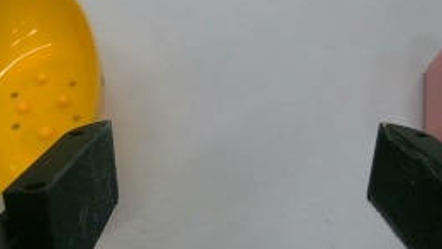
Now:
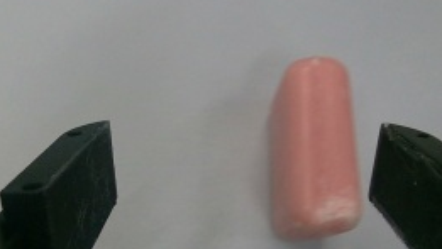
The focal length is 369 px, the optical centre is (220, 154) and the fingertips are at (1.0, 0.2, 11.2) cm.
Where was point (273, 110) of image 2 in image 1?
[432, 67]
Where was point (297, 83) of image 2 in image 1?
out of view
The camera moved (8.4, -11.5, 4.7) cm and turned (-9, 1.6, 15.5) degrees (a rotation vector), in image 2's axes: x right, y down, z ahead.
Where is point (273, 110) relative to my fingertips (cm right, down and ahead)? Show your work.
In image 1: (432, 67)
Lens distortion: small
Without the rotation = (432, 67) rotated by (9, -1.6, -15.5) degrees = (391, -51)
Disparity in y = -51 - 110 = -161 px
Pixels from centre = -51 - 154 = -205 px
Depth = (focal length · move down - pixels from centre · move ahead) / disparity = (369 · (-11.5) - (-205) · 4.7) / (-161) = (-4243.5 - (-963.5)) / (-161) = -3280 / (-161) = 20.4 cm
Right of the camera = (x - centre x) · depth / focal length = (273 - 220) · 20.4 / 369 = 2.9 cm
Down from the camera = (y - centre y) · depth / focal length = (110 - 154) · 20.4 / 369 = -2.4 cm
Offset = (right, down, depth) - fingertips = (2.9, -2.4, 20.4) - (1.0, 0.2, 11.2) = (1.9, -2.6, 9.2) cm
Between the fingers? no
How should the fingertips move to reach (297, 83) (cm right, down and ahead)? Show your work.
In image 1: out of view, so can't triangulate
Estimated depth ≈ 16.3 cm
Right of the camera = (x - centre x) · depth / focal length = (297 - 220) · 16.3 / 369 = 3.4 cm
Down from the camera = (y - centre y) · depth / focal length = (83 - 154) · 16.3 / 369 = -3.1 cm
Offset = (right, down, depth) - fingertips = (3.4, -3.1, 16.3) - (1.0, 0.2, 11.2) = (2.4, -3.3, 5.1) cm
Between the fingers? no
